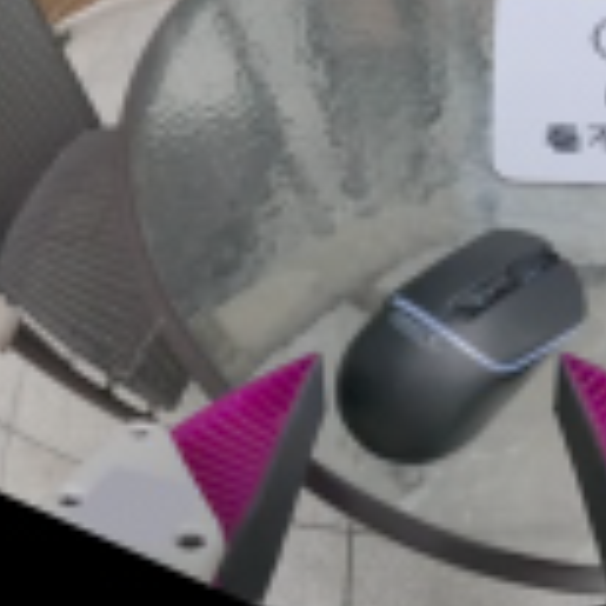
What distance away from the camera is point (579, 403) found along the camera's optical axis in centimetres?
11.7

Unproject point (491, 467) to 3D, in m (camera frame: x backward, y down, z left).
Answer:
(-0.191, 0.070, -0.070)

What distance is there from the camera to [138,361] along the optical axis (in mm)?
671

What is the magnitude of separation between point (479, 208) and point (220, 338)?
14.8 centimetres

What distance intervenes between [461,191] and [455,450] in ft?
0.453

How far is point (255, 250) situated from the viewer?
10.94 inches

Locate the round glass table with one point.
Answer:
[291, 97]

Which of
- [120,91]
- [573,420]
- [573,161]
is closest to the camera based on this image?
[573,420]

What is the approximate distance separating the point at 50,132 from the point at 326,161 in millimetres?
879

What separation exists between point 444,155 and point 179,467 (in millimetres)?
232

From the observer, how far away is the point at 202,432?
0.401ft

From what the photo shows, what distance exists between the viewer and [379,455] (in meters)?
0.201

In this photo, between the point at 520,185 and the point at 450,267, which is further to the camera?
the point at 520,185

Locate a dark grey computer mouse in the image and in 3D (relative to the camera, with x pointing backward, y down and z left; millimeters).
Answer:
[461, 350], at (-183, 19, -57)

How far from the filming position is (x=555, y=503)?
0.575ft

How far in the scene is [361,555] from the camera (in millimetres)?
932

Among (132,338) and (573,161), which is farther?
(132,338)

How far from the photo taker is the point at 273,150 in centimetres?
31.2

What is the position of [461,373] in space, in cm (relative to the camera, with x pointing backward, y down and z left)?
(-18.1, 2.7, -5.6)
